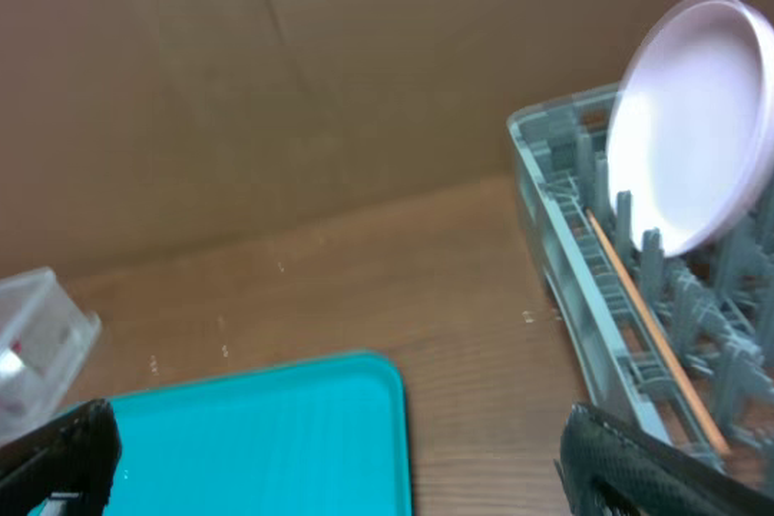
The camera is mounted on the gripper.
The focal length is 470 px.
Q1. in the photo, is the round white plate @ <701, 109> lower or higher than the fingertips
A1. Higher

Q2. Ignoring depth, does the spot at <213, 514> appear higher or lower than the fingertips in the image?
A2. Lower

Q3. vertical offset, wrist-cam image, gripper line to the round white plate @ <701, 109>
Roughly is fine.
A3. Up by 1 in

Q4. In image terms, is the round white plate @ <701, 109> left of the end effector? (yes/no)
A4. No

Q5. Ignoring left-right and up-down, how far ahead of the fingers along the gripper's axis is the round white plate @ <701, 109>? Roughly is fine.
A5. 11 in

